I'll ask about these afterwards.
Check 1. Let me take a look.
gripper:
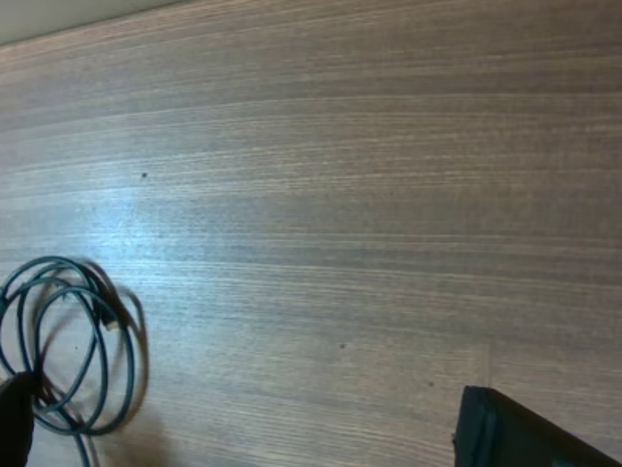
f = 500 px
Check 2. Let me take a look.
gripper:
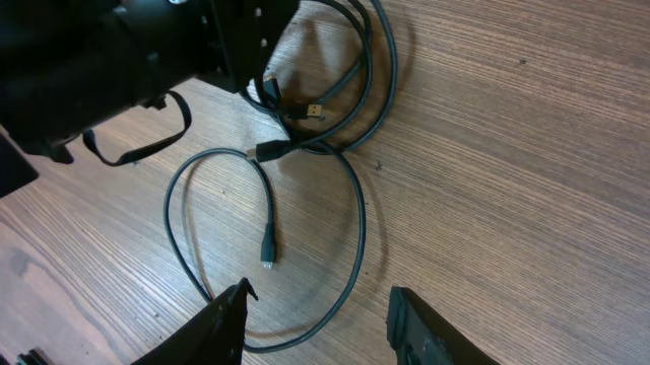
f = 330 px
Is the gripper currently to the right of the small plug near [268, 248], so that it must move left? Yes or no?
yes
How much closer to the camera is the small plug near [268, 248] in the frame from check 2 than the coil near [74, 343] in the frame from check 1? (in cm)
12.0
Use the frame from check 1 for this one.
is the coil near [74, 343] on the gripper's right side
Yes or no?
no
